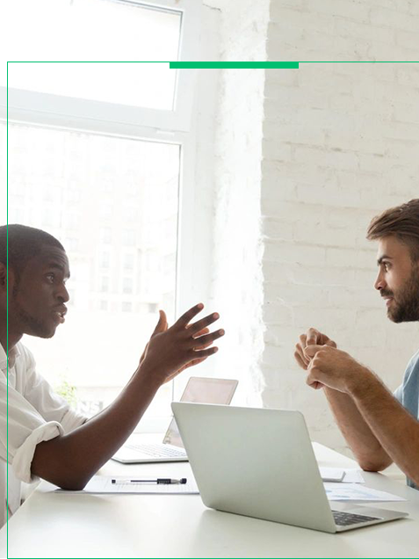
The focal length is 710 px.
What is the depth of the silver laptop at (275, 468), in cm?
112.6
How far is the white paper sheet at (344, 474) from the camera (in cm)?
152.6
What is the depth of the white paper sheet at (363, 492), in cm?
134.2
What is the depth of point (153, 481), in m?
1.421
